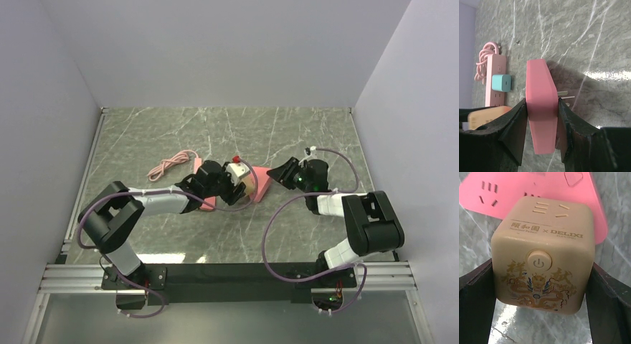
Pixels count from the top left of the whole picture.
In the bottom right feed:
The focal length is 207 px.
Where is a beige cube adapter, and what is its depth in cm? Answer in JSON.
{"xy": [544, 253], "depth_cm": 10.5}
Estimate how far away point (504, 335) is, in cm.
20.4
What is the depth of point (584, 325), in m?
0.20
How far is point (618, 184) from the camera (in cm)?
23.3
